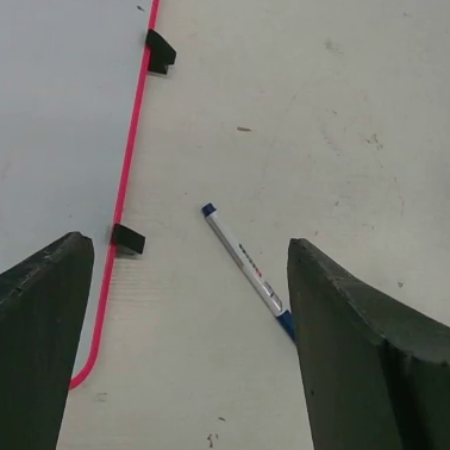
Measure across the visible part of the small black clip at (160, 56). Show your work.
True size ≈ 3.1 cm
Opposite edges: (160, 35), (160, 73)
Apparent size = 73 − 35 = 38 px
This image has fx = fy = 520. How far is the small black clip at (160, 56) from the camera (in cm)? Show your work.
Distance = focal length × true size ÷ apparent size = 520 × 3.1 ÷ 38 = 42.4 cm
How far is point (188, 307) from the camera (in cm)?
38.0
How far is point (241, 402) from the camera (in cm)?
37.2
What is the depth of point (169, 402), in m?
0.358
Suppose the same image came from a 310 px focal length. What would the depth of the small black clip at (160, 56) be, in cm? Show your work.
Distance = focal length × true size ÷ apparent size = 310 × 3.1 ÷ 38 = 25.3 cm
